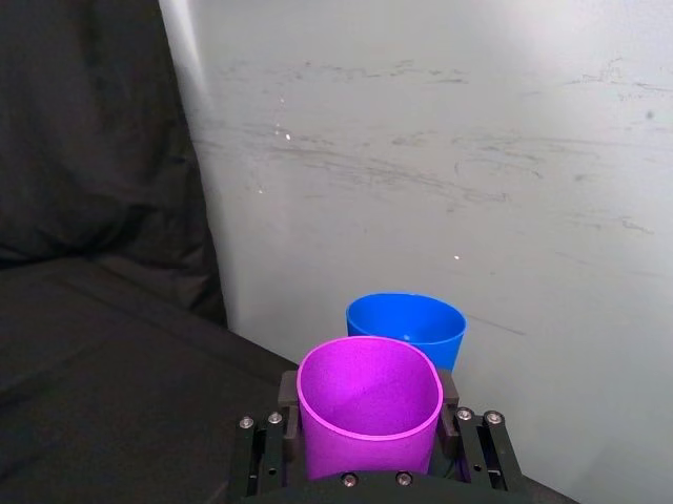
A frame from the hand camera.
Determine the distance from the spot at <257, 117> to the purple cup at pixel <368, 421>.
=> 26.1 inches
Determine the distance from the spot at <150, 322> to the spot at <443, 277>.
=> 16.1 inches
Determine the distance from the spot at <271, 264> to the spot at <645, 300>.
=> 24.7 inches
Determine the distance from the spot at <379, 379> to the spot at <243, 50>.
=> 27.1 inches
